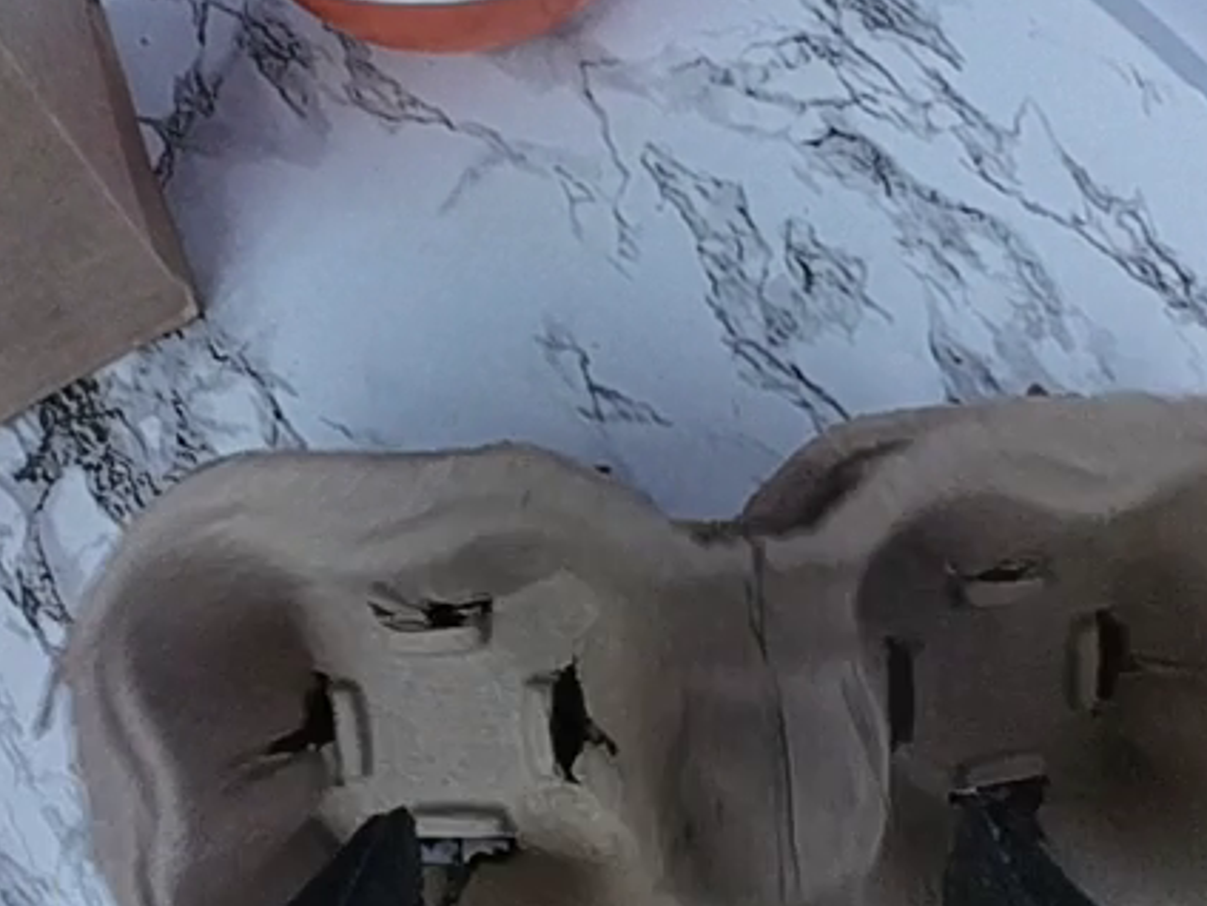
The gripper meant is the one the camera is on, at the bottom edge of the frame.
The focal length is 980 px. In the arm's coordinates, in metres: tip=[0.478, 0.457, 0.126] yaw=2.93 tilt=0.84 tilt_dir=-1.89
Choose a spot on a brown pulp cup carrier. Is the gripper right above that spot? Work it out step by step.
Brown pulp cup carrier: pixel (718, 725)
Where the gripper would land: (639, 823)
Error right in the picture ≈ 0.012 m
Error up in the picture ≈ 0.016 m
Picture right, in the arm's axes = (cos(yaw), sin(yaw)) = (cos(2.93), sin(2.93)) = (-0.978, 0.210)
Picture up, in the arm's axes = (-sin(yaw), cos(yaw)) = (-0.210, -0.978)
Move = error right × picture right + error up × picture up = 0.012 × (-0.978, 0.210) + 0.016 × (-0.210, -0.978) = (-0.015, -0.013) m
New position = tip + move = (0.478, 0.457) + (-0.015, -0.013) = (0.463, 0.444) m
Distance to move = √((-0.015)² + (-0.013)²) = 0.01985 m
Lined up (within 0.02 m)? 0.01985 < 0.02, so yes
